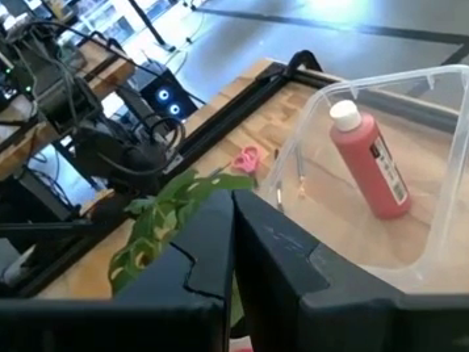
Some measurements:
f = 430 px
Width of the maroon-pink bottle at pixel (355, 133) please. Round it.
5 cm

